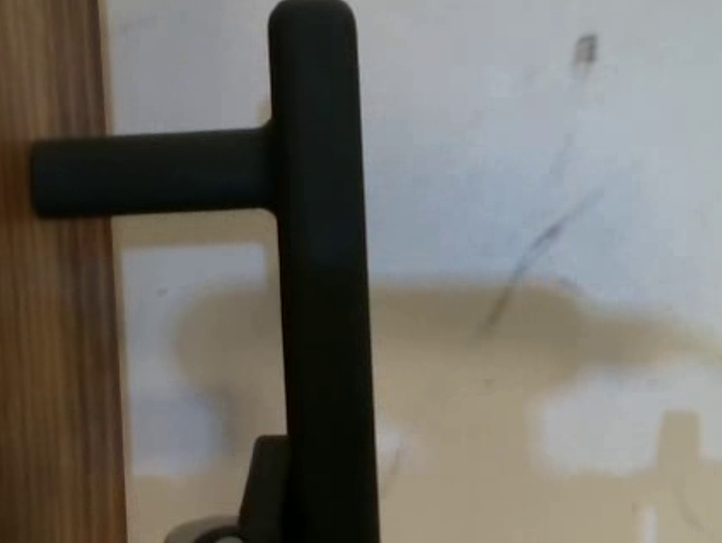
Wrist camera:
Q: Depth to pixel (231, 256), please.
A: 0.239 m
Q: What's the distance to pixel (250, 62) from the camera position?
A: 0.238 m
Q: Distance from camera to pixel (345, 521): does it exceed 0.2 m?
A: no
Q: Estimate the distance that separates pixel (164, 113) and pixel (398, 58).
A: 0.055 m
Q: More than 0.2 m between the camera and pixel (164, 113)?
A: yes
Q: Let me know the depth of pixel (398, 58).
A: 0.237 m
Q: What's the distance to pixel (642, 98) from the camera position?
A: 0.236 m
